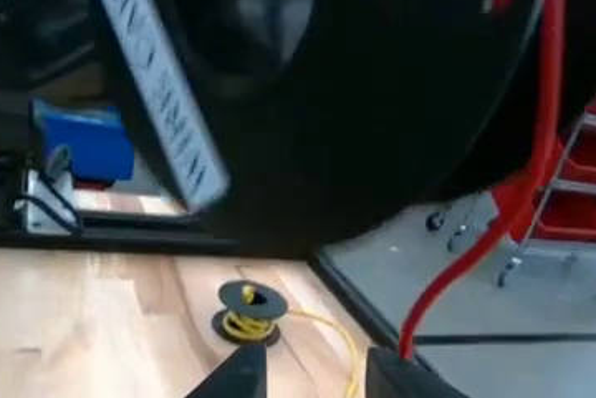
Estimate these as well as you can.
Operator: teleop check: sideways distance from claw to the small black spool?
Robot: left 1.1 centimeters
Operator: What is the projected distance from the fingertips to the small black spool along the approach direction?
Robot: approximately 36.7 centimeters
